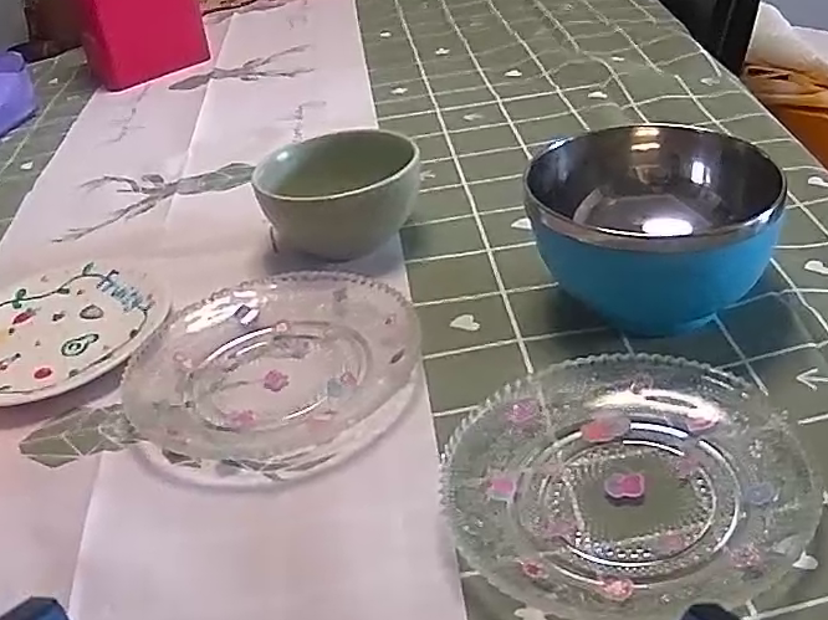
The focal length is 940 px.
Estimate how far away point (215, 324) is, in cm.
50.6
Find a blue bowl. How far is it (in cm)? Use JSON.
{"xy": [635, 193], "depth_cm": 46.8}
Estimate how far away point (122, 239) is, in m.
0.635
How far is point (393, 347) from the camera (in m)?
0.466
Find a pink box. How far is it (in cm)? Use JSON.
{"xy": [138, 14], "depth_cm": 91.5}
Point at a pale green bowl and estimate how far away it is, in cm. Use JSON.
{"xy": [325, 210], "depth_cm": 50.8}
